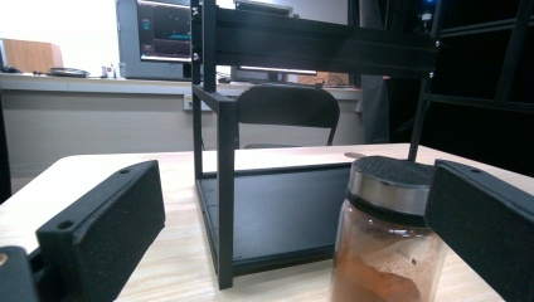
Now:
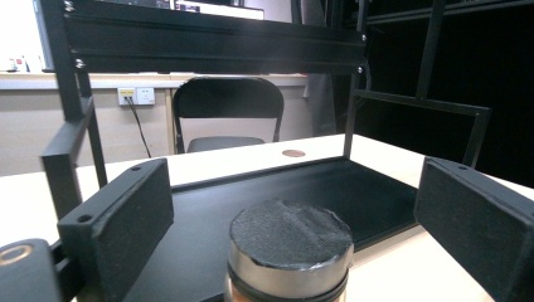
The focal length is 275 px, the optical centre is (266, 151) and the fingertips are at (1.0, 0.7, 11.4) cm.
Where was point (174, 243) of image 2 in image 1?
[261, 211]
